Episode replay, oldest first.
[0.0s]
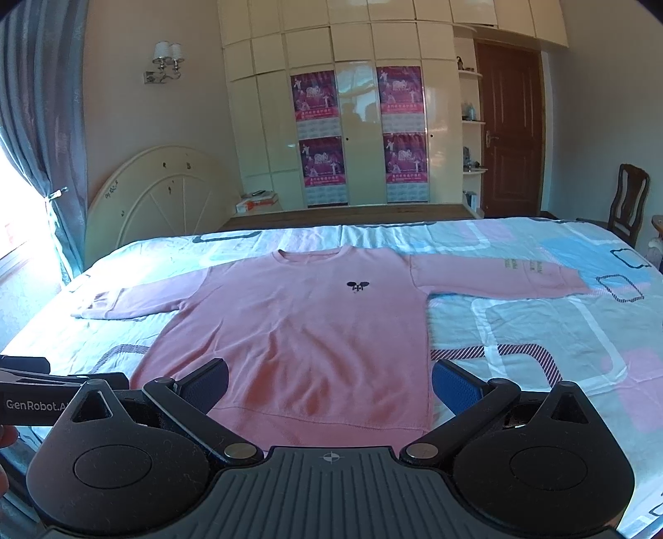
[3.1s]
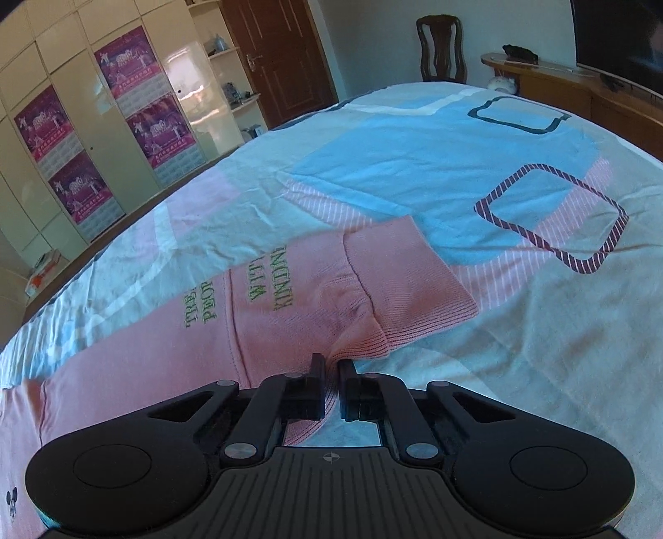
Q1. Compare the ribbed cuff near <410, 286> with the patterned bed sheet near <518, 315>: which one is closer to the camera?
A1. the patterned bed sheet

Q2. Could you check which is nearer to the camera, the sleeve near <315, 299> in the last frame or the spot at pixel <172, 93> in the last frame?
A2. the sleeve near <315, 299> in the last frame

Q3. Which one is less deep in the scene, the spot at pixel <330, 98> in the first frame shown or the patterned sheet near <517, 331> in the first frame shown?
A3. the patterned sheet near <517, 331> in the first frame shown

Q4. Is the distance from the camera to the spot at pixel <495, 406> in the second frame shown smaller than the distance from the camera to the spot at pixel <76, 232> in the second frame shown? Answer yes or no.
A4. yes

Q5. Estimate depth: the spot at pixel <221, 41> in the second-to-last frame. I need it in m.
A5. 2.10m

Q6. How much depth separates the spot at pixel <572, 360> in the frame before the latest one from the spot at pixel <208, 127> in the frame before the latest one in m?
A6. 1.77m

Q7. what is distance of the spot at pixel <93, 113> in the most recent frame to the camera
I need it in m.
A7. 1.42m

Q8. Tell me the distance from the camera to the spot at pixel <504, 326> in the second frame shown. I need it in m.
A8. 0.15m

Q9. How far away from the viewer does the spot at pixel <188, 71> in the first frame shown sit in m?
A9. 1.74m

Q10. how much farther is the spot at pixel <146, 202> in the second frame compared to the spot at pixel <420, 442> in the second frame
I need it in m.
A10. 1.90m

